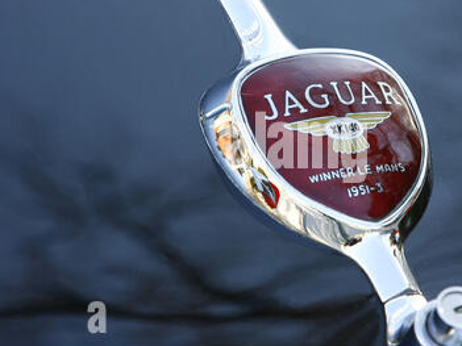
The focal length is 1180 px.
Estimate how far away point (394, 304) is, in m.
0.404
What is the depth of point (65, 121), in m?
0.454
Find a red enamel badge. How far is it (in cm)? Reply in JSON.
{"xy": [336, 130], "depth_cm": 42.6}
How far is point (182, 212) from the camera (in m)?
0.431
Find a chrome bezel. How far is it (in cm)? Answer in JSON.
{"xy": [290, 196], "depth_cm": 42.2}
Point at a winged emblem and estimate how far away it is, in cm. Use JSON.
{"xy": [342, 129], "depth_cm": 42.6}
